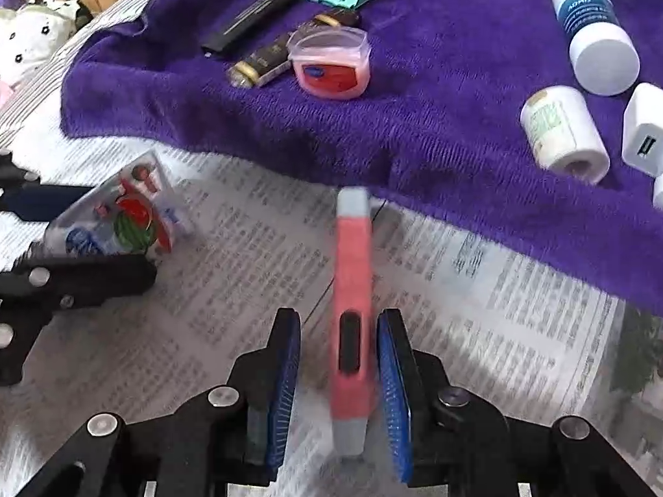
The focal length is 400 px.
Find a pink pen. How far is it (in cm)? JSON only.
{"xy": [353, 356], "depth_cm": 11.0}
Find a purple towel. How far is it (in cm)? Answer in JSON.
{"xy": [464, 31], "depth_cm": 19.8}
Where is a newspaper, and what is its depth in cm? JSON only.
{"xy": [270, 259], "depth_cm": 14.7}
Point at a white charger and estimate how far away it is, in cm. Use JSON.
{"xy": [655, 128], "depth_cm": 12.0}
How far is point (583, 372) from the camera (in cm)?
10.8
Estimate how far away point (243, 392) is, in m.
0.078
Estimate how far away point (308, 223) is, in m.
0.153
